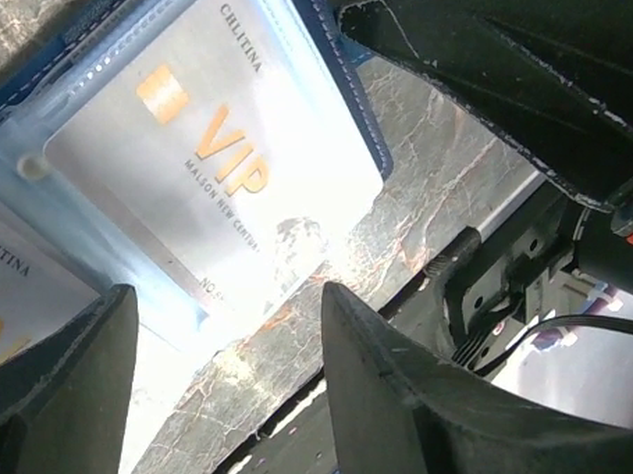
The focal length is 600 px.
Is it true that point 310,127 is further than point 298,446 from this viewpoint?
No

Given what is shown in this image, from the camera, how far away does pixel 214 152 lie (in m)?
0.14

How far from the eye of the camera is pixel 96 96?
0.11 m

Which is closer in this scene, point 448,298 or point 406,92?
point 406,92

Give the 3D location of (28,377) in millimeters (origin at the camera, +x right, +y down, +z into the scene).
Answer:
(-43, 21, 85)

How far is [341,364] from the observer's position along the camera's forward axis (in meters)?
0.12

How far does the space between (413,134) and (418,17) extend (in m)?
0.07

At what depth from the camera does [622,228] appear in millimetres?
141

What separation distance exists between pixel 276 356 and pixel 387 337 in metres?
0.11

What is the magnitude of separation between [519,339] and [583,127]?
18.0cm

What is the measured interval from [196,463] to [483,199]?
155 mm

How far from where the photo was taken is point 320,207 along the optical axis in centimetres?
17.7

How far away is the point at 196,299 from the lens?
15.5cm

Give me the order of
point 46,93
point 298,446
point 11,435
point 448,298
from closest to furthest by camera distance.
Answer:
point 11,435 < point 46,93 < point 298,446 < point 448,298

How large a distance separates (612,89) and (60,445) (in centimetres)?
12.4

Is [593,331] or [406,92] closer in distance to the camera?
[406,92]

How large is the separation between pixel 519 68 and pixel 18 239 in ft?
0.38

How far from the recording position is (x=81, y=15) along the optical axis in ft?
0.38

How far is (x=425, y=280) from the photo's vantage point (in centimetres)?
25.8

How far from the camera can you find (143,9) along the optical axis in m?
0.12

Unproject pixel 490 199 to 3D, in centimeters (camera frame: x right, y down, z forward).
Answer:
(7.2, -1.6, 26.6)

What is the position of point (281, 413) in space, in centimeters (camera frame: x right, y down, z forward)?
(-1.4, 6.6, 22.6)

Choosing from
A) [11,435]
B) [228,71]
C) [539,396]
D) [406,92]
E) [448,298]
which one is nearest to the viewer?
[11,435]
